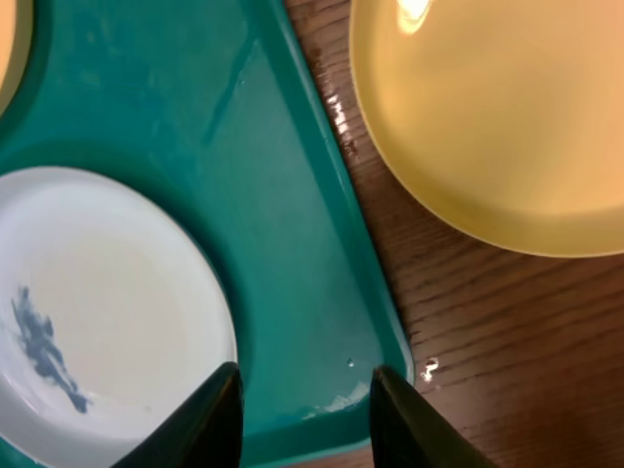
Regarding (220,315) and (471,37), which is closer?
(471,37)

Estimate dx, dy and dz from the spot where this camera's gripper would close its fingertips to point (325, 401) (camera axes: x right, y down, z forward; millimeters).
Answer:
(9, 58, 139)

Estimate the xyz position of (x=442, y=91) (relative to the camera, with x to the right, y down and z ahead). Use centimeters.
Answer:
(5.9, -6.5, 19.1)

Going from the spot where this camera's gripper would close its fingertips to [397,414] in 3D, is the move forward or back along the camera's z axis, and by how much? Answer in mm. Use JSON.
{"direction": "back", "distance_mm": 24}

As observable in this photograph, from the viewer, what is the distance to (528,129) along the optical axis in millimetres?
190

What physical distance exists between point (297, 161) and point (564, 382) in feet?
0.572

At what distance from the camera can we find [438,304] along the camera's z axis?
0.704 feet

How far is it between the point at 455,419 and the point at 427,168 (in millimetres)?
135

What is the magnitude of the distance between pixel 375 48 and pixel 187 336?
0.582ft

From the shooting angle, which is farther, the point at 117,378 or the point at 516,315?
the point at 117,378

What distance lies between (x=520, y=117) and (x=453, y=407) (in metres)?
0.150

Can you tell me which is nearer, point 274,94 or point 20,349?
point 274,94

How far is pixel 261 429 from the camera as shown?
0.801ft

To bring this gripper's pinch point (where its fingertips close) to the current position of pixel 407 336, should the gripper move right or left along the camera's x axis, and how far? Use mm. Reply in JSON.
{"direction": "right", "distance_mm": 52}

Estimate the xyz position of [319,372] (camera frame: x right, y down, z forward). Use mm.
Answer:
(4, 76, 231)

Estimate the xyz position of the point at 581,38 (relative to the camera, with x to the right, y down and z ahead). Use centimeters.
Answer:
(11.5, -8.4, 18.0)

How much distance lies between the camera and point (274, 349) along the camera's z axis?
23.3 centimetres

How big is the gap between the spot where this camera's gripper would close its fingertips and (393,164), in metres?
0.122

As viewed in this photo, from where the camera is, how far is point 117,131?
0.222 m

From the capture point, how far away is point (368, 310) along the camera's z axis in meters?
0.219

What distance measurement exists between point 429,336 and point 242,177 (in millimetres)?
126

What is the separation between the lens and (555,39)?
18.2 cm

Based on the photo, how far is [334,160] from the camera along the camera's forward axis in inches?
8.01

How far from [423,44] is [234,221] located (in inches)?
4.88

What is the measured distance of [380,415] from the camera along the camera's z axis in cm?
8.4
